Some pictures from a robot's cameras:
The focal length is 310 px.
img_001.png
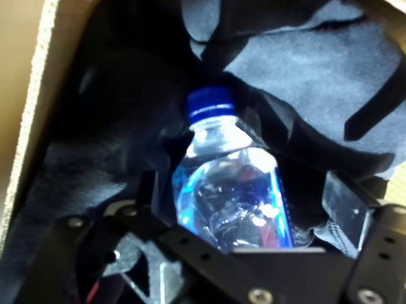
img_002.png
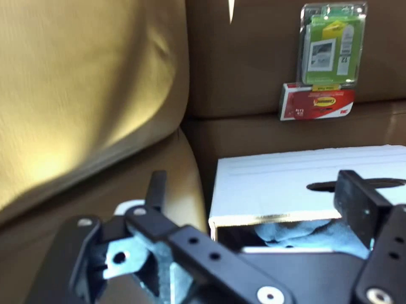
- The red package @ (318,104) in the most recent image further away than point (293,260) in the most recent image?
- Yes.
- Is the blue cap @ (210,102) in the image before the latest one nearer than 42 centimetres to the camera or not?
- Yes.
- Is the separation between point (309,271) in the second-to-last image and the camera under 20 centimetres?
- Yes.
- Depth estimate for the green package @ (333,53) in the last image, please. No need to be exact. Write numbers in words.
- Forty-seven centimetres.
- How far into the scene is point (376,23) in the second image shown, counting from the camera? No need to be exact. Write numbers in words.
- Forty-nine centimetres.
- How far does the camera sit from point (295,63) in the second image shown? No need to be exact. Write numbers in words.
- Fifty centimetres.
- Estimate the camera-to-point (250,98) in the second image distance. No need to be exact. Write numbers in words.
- Fifty-three centimetres.
